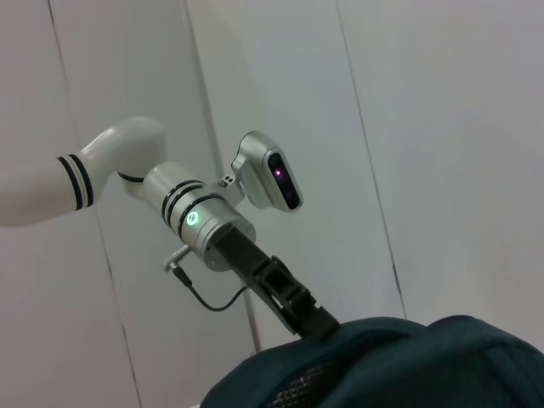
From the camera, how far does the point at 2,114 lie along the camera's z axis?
1205 mm

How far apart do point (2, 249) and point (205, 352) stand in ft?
1.811

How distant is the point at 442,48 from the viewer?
0.584 m

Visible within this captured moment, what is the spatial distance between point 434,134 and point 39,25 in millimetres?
1014

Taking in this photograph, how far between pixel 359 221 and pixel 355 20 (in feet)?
0.962

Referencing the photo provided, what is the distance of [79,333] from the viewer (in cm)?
126.6

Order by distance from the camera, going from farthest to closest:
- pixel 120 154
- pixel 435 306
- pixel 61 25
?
pixel 61 25
pixel 435 306
pixel 120 154

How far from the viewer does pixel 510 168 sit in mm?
545

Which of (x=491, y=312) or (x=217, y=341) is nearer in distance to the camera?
(x=491, y=312)

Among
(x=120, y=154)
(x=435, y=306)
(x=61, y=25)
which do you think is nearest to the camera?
(x=120, y=154)

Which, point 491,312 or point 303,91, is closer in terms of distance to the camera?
point 491,312

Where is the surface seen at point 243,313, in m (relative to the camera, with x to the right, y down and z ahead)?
(-0.091, 0.289, 1.381)

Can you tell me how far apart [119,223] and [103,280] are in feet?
0.481

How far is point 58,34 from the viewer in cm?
123.1

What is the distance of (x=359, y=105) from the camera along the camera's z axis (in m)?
0.738

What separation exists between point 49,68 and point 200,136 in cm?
38.3

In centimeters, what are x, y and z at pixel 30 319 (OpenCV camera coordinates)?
(-58.6, 27.0, 123.3)

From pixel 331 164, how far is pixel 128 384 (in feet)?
2.755

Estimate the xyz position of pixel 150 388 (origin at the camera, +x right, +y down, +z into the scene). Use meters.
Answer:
(-0.323, 0.466, 1.324)

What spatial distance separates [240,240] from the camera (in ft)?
1.393

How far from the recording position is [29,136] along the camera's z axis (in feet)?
4.016

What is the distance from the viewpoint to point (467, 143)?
58.5 centimetres
